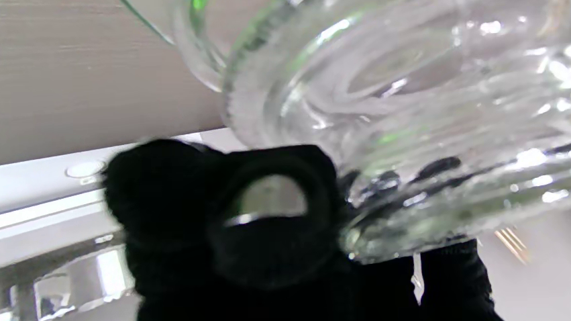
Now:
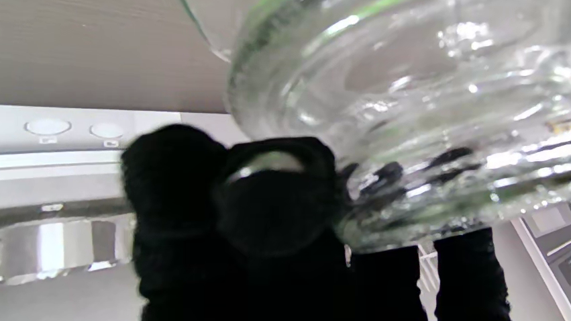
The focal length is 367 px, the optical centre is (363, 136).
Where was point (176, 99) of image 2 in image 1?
[196, 122]
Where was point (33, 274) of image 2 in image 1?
[100, 299]
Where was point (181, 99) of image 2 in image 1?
[199, 120]
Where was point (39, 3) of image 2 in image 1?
[45, 55]
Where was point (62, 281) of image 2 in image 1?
[126, 300]
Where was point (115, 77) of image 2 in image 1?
[130, 110]
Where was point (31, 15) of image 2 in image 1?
[41, 68]
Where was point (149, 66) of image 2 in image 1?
[157, 93]
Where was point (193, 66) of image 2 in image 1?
[196, 83]
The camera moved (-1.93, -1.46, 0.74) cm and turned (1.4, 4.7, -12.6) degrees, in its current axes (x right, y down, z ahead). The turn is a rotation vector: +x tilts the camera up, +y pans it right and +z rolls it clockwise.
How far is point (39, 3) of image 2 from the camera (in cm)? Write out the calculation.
Match in image 1: (45, 55)
Lens distortion: too large to triangulate
Depth ≈ 21.5 cm
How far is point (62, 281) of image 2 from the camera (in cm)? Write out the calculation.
Match in image 1: (126, 300)
Lens distortion: small
Without the rotation = (126, 300) rotated by (-1.4, -4.7, 12.6) degrees = (44, 258)
Parallax in y = 258 - 281 = -23 px
Pixels from centre = 258 - 136 = 122 px
Depth = (focal length × move down - pixels from centre × move ahead) / parallax = (367 × (-1.46) - 122 × 0.74) / (-23) = (-535.82 - 90.28) / (-23) = -626.1 / (-23) = 27.2 cm
